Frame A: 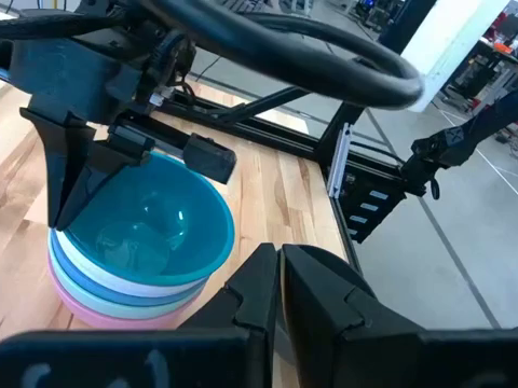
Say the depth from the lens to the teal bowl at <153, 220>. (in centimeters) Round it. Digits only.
34

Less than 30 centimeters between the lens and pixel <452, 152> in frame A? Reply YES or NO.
NO

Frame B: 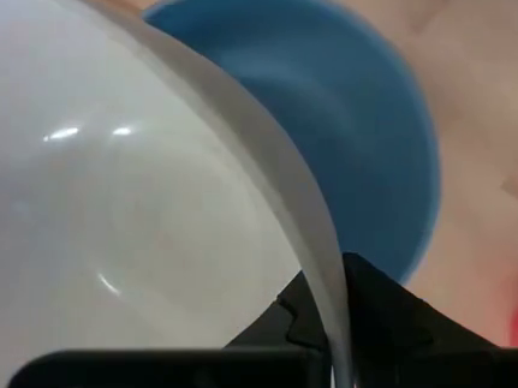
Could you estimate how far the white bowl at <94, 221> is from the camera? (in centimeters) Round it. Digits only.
15

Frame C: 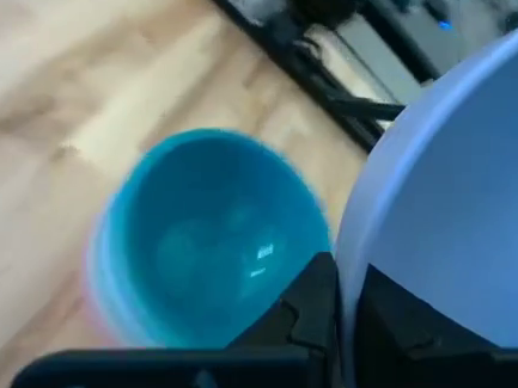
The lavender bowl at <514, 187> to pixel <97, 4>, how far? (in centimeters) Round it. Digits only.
44

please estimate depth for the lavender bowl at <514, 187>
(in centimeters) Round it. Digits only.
11

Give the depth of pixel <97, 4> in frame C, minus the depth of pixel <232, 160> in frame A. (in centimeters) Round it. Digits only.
21

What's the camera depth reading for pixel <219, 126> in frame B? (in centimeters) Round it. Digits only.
6

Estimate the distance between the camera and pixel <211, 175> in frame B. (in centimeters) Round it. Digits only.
13

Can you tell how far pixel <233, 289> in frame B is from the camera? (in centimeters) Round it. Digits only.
14

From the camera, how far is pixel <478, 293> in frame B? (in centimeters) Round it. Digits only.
25

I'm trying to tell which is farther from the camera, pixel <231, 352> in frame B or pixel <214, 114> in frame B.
pixel <214, 114> in frame B

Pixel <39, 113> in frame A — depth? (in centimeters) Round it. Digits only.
20

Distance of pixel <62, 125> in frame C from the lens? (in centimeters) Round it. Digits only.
35

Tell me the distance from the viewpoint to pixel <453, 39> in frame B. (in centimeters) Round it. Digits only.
21

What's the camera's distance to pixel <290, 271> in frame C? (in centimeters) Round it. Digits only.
27

